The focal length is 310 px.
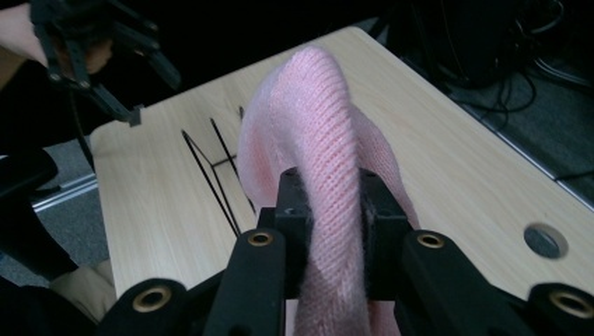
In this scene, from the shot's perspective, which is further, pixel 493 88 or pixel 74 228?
pixel 493 88

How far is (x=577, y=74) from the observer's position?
1.520 meters

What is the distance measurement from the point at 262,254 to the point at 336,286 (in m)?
0.021

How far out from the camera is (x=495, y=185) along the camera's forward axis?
44.3 centimetres

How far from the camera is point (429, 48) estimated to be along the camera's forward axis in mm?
1538

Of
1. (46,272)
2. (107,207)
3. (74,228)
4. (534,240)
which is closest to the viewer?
(534,240)

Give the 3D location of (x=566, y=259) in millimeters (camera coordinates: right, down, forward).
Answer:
(338, 115, 378)

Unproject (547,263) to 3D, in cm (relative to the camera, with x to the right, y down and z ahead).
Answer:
(31.3, 12.0, 37.7)

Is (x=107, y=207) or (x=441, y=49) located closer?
(x=107, y=207)

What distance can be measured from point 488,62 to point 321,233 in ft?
5.506

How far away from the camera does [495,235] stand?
401 mm

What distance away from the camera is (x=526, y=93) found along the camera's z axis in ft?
4.975

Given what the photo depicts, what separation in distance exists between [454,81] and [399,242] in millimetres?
1754

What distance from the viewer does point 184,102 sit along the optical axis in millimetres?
586

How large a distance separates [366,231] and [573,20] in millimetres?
2062

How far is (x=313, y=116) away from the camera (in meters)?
0.080

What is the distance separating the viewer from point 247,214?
442 mm

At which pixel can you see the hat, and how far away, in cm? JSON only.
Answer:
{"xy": [308, 126], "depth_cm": 8.1}
